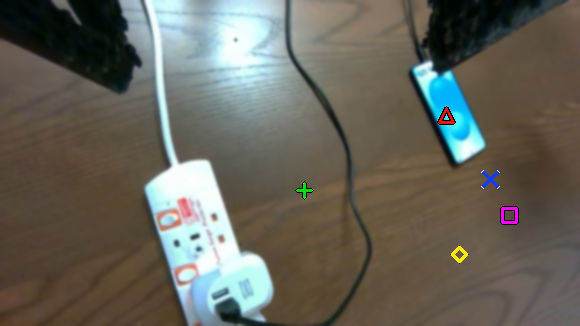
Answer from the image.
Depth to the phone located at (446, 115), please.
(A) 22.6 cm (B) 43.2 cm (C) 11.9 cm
B
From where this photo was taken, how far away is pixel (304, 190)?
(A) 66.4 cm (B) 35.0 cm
B
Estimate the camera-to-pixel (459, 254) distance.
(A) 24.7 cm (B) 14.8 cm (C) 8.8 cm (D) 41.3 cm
D
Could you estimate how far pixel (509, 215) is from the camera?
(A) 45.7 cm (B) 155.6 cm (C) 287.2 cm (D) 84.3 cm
A
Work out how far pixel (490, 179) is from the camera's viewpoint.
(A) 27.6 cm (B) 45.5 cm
B
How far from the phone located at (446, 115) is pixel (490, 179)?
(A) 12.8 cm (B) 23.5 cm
A
